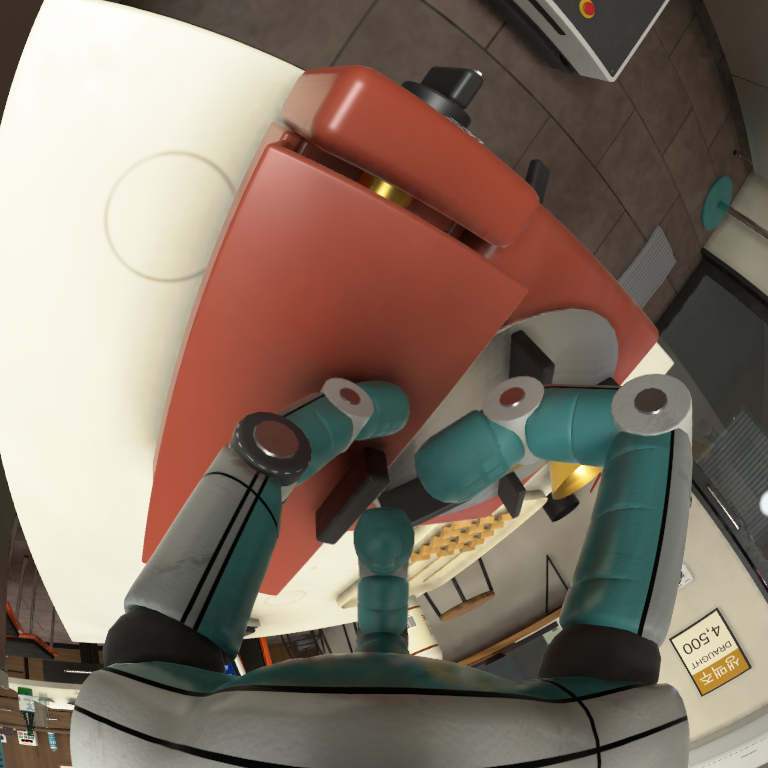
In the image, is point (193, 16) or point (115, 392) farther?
point (193, 16)

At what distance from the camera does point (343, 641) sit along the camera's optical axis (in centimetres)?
364.8

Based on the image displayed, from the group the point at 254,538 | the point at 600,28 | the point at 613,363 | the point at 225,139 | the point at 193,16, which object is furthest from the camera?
the point at 600,28

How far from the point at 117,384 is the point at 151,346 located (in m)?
0.04

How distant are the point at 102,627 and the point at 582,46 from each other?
145.3cm

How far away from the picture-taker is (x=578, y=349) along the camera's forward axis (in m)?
0.24

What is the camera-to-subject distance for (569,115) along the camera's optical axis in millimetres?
921

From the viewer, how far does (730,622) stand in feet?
3.94

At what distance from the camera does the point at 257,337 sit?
0.393ft

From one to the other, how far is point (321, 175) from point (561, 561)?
2.57 meters

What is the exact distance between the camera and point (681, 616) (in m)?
1.43

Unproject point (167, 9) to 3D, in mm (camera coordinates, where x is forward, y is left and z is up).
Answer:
(446, 428, 740)

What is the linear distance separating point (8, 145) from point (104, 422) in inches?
7.33

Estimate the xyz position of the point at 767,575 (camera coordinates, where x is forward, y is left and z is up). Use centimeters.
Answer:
(115.8, -193.7, -96.7)

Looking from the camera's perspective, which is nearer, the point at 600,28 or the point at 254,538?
the point at 254,538

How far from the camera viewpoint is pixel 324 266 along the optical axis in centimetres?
10.9

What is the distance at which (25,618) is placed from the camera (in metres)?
1.74

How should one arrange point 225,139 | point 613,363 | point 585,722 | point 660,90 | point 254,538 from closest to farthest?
point 585,722
point 254,538
point 225,139
point 613,363
point 660,90

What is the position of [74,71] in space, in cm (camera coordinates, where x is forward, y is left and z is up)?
(9.4, 13.2, 13.4)

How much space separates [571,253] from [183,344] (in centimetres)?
21.0

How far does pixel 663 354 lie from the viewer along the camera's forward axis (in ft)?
1.61

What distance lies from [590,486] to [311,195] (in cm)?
242.4

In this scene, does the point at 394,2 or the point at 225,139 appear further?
the point at 394,2
